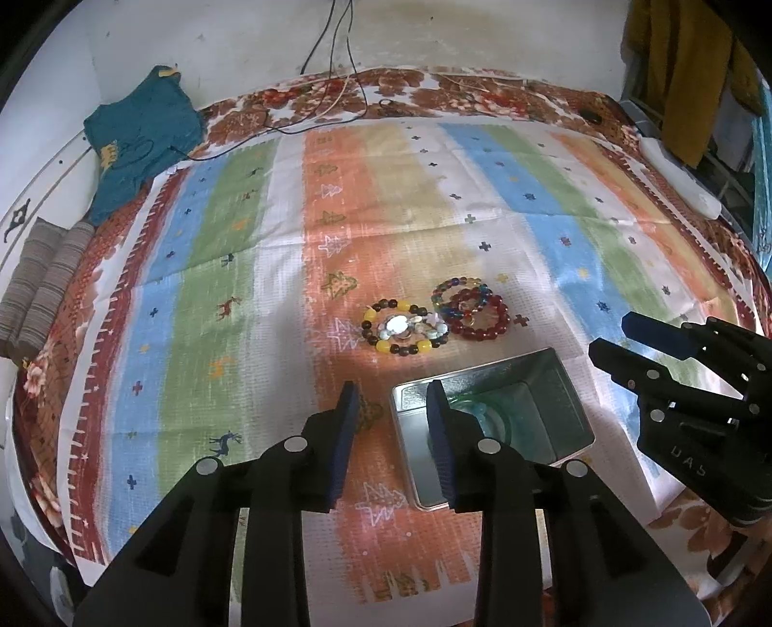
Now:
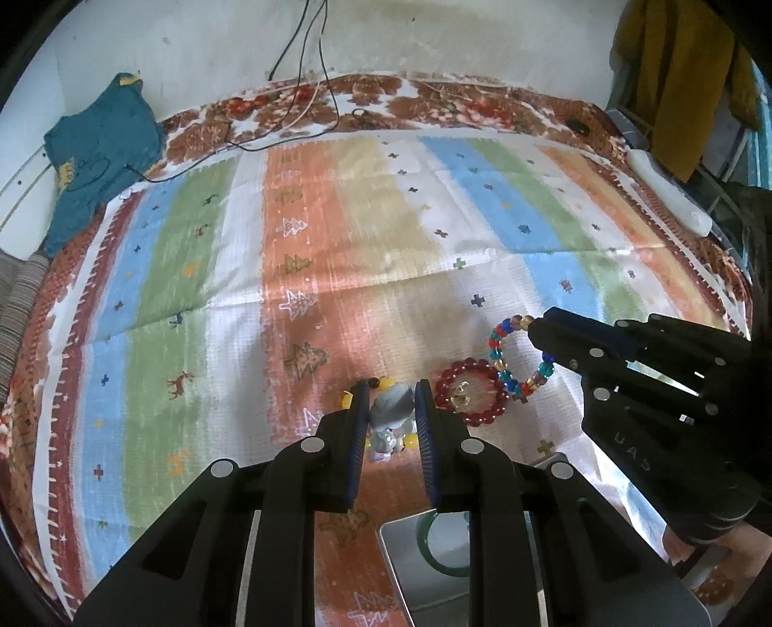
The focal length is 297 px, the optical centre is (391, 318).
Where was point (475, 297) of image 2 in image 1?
[483, 243]
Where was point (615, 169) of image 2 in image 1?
[626, 155]
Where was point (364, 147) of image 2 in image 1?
[389, 131]
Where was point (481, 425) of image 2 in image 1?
[485, 340]
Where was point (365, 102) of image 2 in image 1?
[391, 94]
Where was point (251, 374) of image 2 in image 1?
[292, 295]
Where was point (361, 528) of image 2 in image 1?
[375, 420]
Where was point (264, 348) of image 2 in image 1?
[304, 276]
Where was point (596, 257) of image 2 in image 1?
[596, 222]
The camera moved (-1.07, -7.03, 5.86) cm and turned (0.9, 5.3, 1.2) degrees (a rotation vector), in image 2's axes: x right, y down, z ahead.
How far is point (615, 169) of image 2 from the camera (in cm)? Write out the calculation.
In image 1: (626, 155)
Lens distortion: too large to triangulate
Estimated depth ≈ 66.2 cm
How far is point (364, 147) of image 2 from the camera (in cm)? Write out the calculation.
In image 1: (389, 131)
Lens distortion: too large to triangulate
Estimated depth ≈ 50.4 cm
